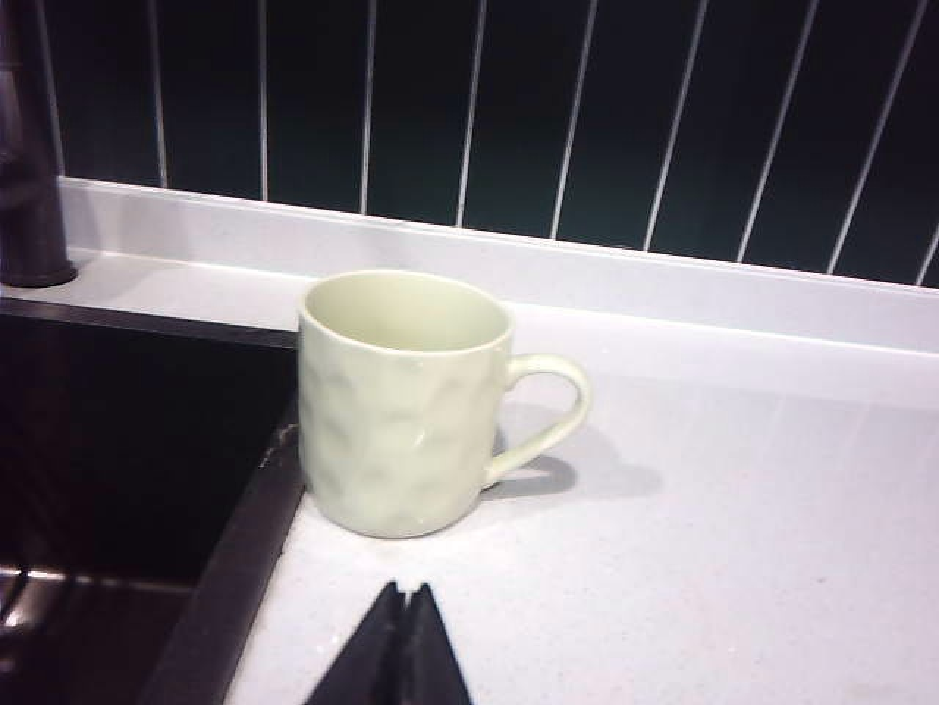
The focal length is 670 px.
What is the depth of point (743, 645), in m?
0.259
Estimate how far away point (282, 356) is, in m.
0.423
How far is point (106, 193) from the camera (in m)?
0.523
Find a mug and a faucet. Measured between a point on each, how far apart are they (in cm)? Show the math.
Mug: at (408, 367), depth ≈ 24.7 cm
Faucet: at (34, 260), depth ≈ 45.9 cm
Offset in the image plane ≈ 28.7 cm
Depth offset = 45.9 - 24.7 = 21.2 cm
Straight-line distance = √(offset in the image plane² + depth offset²) = √(28.7² + 21.2²) = 35.7 cm
